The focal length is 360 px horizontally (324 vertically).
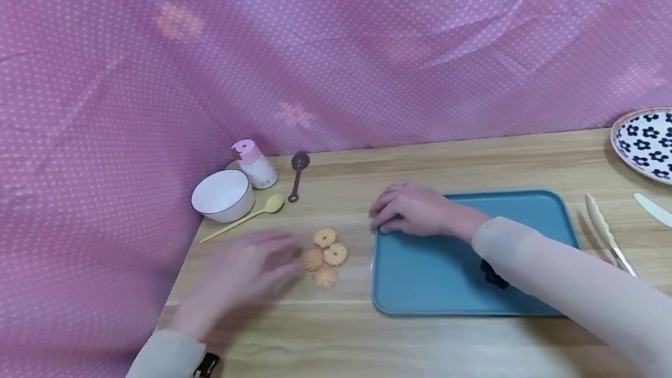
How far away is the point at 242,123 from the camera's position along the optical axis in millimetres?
751

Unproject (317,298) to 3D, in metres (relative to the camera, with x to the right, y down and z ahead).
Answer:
(-0.027, 0.186, 0.588)

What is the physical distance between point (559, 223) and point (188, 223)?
2.151 feet

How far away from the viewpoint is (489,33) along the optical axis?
49.7 centimetres

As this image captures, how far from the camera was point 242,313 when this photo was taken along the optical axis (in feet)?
2.02

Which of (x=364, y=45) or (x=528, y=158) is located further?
(x=528, y=158)

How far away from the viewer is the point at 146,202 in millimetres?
634

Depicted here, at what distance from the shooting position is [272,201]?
29.19 inches

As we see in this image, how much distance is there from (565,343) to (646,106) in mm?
487

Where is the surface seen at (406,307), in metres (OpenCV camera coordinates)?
(0.103, 0.190, 0.540)

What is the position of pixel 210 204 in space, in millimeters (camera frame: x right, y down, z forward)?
(-236, 31, 724)

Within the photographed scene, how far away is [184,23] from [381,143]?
423 mm

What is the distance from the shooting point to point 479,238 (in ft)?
1.49

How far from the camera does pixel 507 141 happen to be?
699mm

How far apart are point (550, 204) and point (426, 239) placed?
209mm

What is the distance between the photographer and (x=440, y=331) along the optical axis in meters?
0.51

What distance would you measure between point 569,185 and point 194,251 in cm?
68.5

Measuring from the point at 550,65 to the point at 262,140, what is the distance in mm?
568

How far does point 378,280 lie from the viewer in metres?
0.57
